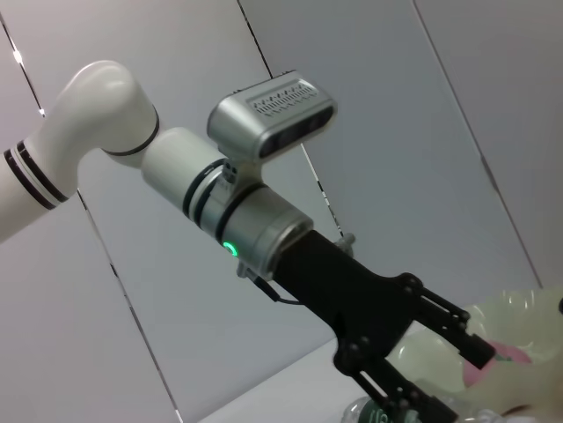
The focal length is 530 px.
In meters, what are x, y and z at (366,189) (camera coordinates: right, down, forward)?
(0.132, -0.038, 0.889)

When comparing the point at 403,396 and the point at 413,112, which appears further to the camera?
the point at 413,112

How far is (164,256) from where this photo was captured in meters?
0.888

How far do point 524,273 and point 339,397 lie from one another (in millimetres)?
282

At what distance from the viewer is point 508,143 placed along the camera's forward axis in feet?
2.010

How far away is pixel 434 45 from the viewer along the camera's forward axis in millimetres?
647

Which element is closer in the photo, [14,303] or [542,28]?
[542,28]

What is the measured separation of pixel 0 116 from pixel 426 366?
71.3cm

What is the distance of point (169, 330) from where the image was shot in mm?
877

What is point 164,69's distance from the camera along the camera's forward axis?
93.4cm

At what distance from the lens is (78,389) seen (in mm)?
813

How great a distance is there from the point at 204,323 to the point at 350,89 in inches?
17.77

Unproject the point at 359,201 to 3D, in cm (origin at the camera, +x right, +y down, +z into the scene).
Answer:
(12.5, -2.0, 92.0)

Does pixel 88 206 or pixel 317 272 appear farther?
pixel 88 206

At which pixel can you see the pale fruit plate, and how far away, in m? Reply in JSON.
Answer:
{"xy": [510, 322], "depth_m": 0.603}

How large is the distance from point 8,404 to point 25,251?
22.1cm

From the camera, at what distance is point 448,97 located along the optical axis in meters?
0.661

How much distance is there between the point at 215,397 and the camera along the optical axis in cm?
88.9
